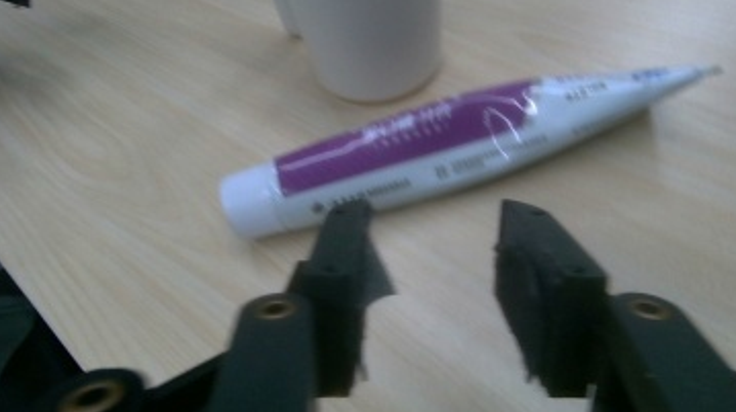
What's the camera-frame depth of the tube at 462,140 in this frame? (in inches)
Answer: 6.9 in.
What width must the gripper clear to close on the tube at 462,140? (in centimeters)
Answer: roughly 3.4 cm
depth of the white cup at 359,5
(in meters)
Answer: Roughly 0.181 m.
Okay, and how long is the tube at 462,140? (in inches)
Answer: Around 7.6 in long.
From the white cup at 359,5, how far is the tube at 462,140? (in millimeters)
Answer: Around 70 mm, point to point.
